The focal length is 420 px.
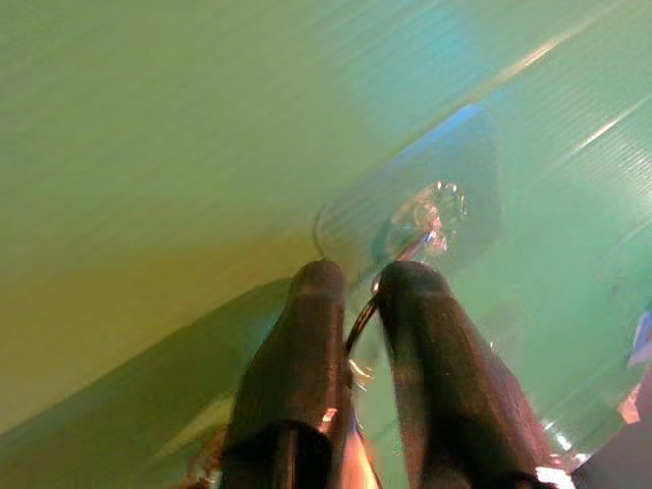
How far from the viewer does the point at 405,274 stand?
0.094 metres

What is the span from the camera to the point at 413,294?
84mm

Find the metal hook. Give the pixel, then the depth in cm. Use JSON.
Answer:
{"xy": [432, 216], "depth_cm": 11.7}

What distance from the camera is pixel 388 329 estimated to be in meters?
0.089

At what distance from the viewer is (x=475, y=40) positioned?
0.097 metres

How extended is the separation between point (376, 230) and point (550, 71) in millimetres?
64

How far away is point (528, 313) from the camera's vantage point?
0.562 ft

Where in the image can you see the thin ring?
[358, 324]

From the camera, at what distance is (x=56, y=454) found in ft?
0.318

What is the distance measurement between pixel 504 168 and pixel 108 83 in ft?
0.335

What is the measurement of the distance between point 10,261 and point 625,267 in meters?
0.235

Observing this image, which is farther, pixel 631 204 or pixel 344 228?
pixel 631 204

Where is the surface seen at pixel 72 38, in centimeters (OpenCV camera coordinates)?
(-4.2, -3.3, 6.7)

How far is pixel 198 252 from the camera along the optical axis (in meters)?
0.091

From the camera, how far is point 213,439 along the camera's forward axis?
4.69 inches

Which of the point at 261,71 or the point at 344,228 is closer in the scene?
the point at 261,71

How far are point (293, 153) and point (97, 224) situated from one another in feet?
0.137

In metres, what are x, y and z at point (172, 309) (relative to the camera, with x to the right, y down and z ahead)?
(-0.036, 0.015, 0.094)

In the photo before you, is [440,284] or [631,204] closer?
[440,284]
